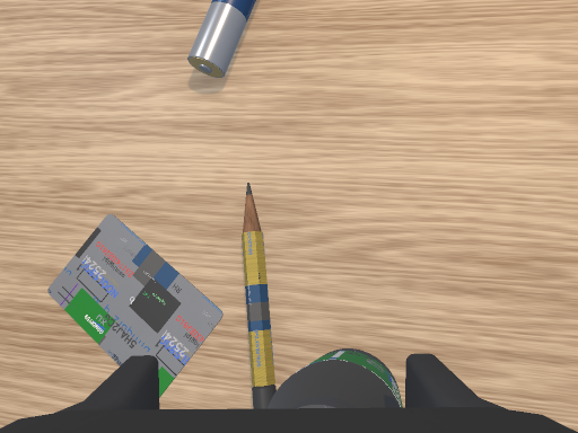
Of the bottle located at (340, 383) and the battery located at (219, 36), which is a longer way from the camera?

The battery.

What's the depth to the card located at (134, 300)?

Around 23.9 cm.

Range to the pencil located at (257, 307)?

Around 21.6 cm.

